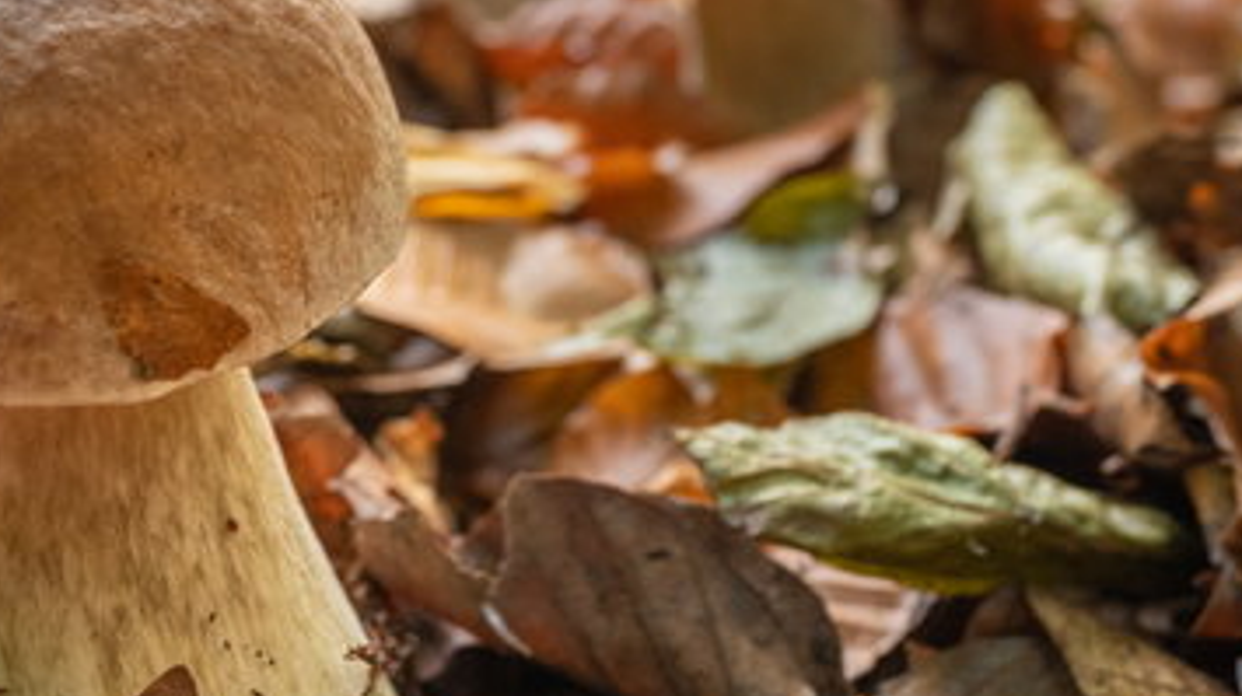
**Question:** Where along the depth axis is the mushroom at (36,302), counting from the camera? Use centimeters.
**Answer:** 21.2 cm

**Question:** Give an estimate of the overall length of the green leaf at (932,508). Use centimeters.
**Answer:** 7.2 cm

